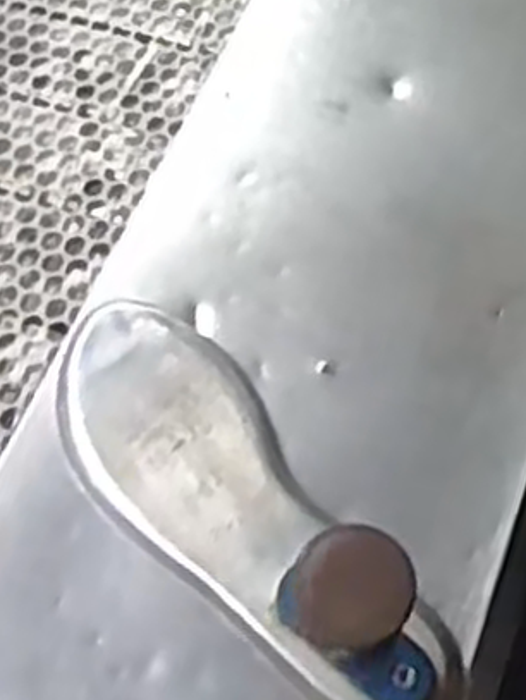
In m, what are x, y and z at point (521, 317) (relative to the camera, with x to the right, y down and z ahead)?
(0.131, -0.016, 0.619)

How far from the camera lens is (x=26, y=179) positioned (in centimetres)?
73.5

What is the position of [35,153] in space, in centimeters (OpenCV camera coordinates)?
(-13.7, -11.8, 74.3)

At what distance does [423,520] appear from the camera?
58.5cm

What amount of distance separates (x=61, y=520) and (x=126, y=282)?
13.0cm

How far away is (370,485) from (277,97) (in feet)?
0.780

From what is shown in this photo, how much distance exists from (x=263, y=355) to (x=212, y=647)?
0.143 meters

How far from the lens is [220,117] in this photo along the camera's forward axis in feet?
2.301

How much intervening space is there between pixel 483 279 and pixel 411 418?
0.278 ft

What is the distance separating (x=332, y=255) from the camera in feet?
2.143

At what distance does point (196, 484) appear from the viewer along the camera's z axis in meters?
0.592

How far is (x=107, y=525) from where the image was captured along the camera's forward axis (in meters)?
0.595

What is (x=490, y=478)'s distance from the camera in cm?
58.5

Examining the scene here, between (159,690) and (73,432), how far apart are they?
0.126 m

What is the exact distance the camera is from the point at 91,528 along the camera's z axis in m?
0.597

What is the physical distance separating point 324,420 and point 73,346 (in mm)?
130

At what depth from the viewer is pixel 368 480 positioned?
59.8 cm

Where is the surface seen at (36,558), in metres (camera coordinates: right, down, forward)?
(-0.103, 0.094, 0.594)
